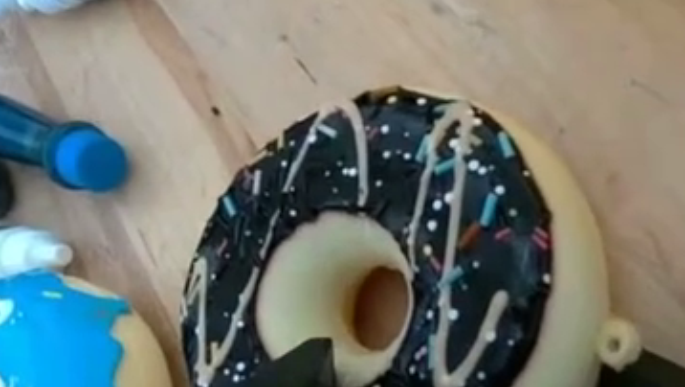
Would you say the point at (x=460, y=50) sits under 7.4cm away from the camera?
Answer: no
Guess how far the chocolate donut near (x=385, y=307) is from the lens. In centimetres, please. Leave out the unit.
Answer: 11.7
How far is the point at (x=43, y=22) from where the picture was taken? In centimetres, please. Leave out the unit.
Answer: 23.4
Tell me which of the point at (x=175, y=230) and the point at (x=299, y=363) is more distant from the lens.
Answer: point at (x=175, y=230)
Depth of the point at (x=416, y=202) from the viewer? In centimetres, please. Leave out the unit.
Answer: 10.0
